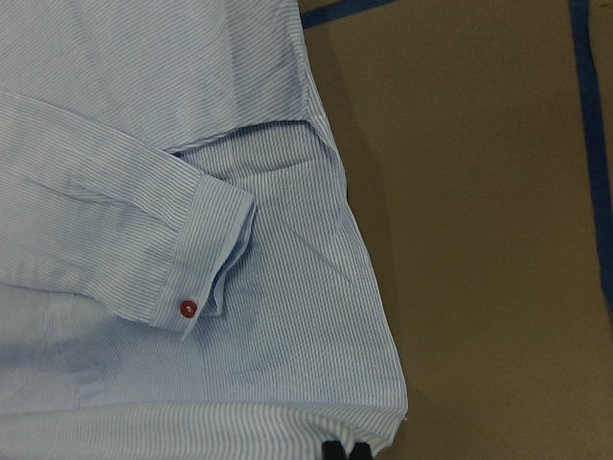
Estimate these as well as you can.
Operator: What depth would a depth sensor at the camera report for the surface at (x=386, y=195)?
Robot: Approximately 28.3cm.
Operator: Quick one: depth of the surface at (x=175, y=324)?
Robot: The surface at (x=175, y=324) sits about 34.3cm away.
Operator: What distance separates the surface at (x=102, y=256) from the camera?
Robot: Somewhere near 35.1cm.
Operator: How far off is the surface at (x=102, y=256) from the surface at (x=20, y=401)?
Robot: Best guess: 17.9cm.
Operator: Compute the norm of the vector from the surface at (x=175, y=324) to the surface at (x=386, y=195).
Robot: It's about 19.0cm.
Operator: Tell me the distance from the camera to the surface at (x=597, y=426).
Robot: 27.0cm.
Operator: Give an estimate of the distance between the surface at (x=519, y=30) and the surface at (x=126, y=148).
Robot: I get 27.0cm.
